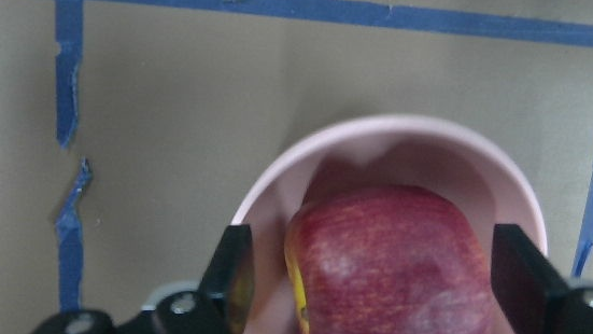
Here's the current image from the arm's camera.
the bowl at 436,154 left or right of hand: right
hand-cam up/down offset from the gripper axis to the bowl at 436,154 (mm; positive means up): +16
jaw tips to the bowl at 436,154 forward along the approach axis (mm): 57
